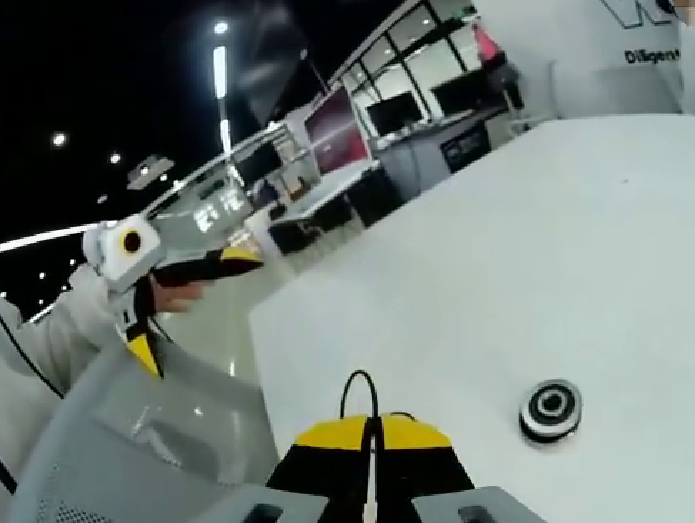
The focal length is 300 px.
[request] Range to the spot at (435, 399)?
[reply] approx. 218 millimetres
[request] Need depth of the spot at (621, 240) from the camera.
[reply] approx. 232 millimetres
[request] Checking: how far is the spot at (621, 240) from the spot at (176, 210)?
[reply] approx. 5408 millimetres
